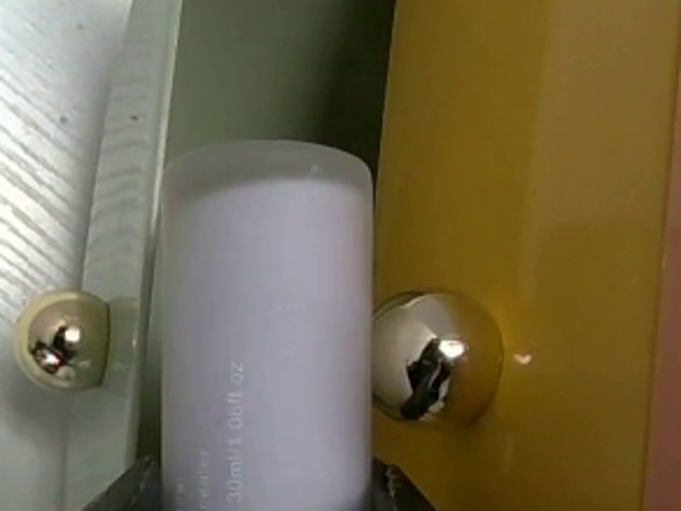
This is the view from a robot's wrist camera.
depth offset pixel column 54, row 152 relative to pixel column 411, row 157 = 0.08 metres.
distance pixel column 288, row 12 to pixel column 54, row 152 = 0.10 metres.
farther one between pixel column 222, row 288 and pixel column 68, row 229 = Pixel column 68, row 229.
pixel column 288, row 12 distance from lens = 0.19 metres.
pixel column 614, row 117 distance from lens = 0.13 metres.
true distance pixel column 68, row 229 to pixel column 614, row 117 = 0.17 metres.
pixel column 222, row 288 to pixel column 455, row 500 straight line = 0.06 metres.
